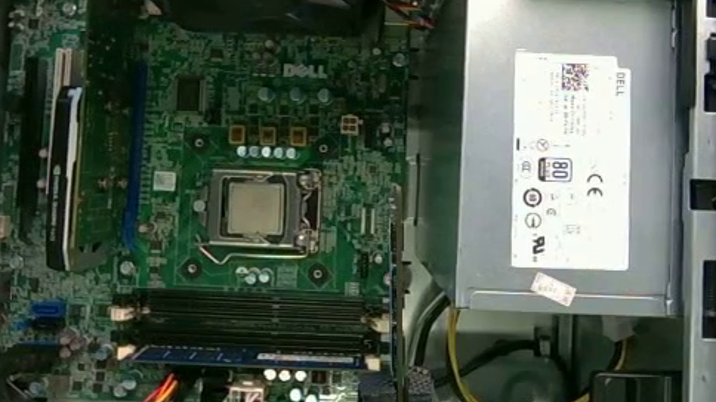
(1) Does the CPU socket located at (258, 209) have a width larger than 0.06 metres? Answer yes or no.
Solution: no
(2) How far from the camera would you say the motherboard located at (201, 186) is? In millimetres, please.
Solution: 351 millimetres
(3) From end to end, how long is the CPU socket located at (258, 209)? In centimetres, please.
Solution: 6.5 centimetres
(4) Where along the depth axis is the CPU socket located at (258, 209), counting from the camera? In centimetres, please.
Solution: 34.6 centimetres
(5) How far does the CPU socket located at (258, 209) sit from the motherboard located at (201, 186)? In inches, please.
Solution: 1.5 inches
